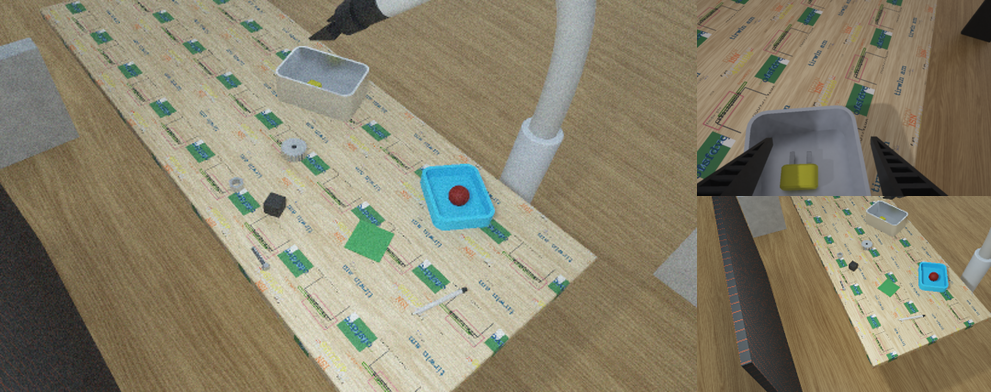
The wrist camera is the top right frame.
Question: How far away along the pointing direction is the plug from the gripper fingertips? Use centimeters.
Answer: 7.9

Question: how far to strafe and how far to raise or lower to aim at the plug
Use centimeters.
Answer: 3.5 to the left, 9.6 down

